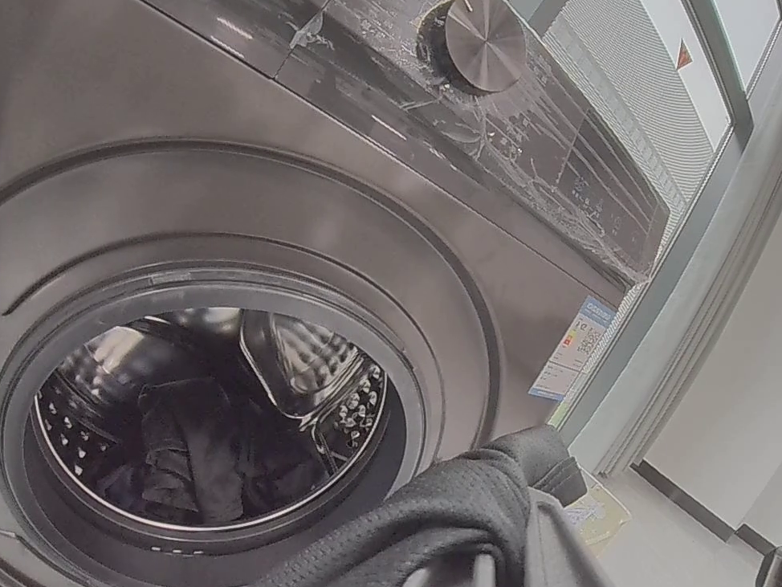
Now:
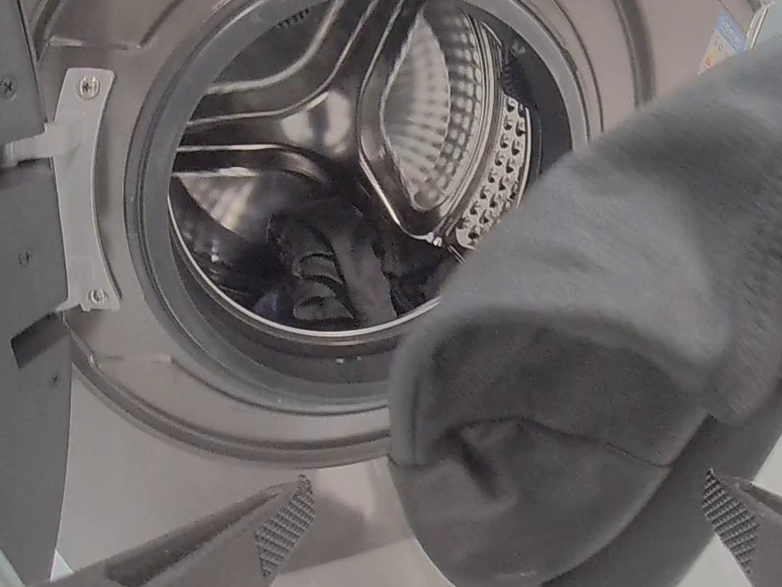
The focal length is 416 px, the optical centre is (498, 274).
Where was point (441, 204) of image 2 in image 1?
[319, 391]
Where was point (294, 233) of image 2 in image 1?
[157, 420]
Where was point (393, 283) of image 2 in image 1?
[244, 482]
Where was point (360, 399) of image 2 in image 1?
out of view
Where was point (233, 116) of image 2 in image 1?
hidden
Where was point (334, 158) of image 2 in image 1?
[219, 334]
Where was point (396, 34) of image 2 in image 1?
hidden
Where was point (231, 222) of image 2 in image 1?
[110, 374]
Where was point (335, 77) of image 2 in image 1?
hidden
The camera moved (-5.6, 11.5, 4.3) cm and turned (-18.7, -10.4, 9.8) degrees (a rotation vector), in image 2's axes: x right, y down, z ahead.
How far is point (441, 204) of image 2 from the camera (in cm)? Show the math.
Match in image 1: (319, 391)
Lens distortion: too large to triangulate
Depth by eye ≈ 62.9 cm
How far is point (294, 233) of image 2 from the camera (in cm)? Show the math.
Match in image 1: (157, 420)
Lens distortion: too large to triangulate
Depth by eye ≈ 38.9 cm
